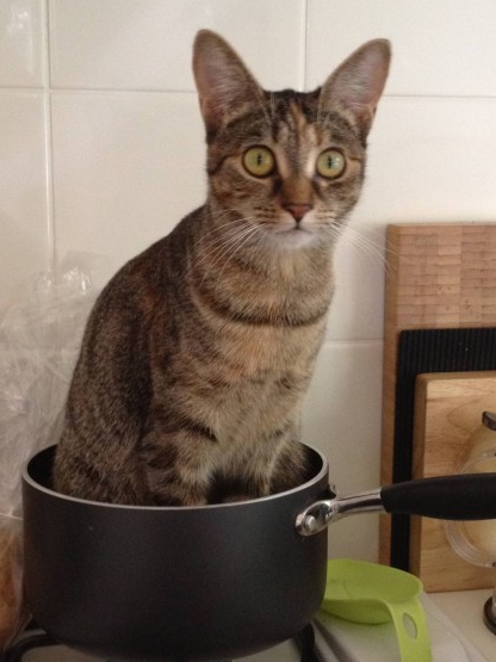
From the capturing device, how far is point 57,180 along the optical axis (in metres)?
0.95

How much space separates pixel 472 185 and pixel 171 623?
0.59m

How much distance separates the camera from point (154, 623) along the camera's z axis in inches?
27.5

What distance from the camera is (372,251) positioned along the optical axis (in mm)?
1014

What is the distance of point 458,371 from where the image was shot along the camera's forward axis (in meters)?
1.01

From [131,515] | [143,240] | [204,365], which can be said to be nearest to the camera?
[131,515]

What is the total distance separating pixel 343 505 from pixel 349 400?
0.33 m

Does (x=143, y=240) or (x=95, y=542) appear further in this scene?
(x=143, y=240)

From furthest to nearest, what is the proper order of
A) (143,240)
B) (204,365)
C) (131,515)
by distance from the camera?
1. (143,240)
2. (204,365)
3. (131,515)

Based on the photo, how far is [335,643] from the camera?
85 centimetres

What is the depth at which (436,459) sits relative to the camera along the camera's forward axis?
0.99 meters

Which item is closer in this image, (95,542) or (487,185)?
(95,542)

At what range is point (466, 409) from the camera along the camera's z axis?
99 cm

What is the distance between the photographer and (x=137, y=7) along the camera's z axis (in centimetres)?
94

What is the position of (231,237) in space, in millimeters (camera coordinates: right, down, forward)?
(-15, -85, 854)

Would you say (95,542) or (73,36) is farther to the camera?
(73,36)

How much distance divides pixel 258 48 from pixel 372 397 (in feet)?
1.30

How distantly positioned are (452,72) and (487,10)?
0.07 metres

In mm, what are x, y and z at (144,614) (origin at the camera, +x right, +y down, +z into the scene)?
(-78, 214, 698)

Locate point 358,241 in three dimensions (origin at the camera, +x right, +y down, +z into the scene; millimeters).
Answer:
(119, -96, 1007)

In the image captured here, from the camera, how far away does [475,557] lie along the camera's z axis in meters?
0.94

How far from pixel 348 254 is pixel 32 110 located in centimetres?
36

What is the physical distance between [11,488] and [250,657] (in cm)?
28
